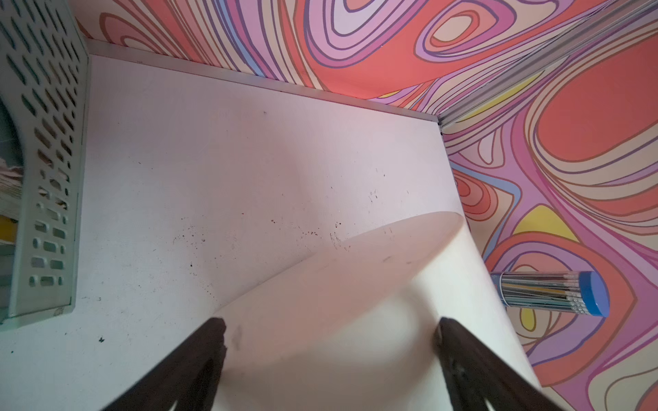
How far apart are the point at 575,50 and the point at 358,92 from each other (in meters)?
0.447

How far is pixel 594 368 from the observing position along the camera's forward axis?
476 millimetres

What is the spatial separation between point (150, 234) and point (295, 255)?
17.3 cm

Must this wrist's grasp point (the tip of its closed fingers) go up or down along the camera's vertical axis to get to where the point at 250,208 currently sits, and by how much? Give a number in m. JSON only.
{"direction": "up", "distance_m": 0.043}

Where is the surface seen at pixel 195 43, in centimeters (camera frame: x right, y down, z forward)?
(-19.0, -20.9, 32.3)

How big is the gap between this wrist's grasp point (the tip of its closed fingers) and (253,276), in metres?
0.230

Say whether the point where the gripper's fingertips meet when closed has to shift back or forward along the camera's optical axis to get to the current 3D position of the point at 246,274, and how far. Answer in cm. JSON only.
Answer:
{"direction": "forward", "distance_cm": 19.9}

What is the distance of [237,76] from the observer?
37.1 centimetres

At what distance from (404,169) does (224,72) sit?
386 millimetres

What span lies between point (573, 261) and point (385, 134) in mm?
475

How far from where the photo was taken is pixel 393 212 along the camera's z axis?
0.463 metres

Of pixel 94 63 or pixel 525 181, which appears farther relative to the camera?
pixel 525 181

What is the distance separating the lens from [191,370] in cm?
7.3

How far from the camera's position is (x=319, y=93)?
453mm

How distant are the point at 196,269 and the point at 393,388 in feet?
0.839

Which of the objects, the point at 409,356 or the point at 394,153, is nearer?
the point at 409,356

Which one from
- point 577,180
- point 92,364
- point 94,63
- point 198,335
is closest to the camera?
point 198,335

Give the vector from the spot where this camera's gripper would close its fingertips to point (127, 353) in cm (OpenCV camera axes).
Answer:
(-19.6, 8.7, 12.6)

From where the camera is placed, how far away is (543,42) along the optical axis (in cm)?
48.4

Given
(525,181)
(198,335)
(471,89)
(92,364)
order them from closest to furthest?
(198,335) < (92,364) < (525,181) < (471,89)

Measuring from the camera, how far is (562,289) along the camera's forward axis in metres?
0.400

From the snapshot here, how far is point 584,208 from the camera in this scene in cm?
47.4

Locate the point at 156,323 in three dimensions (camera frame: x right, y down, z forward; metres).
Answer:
(-0.180, 0.118, 0.238)

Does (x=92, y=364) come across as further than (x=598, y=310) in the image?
No

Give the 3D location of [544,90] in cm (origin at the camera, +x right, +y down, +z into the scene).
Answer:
(48.2, -23.4, 51.6)

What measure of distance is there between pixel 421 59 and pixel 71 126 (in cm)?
53.2

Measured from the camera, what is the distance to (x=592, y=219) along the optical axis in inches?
18.33
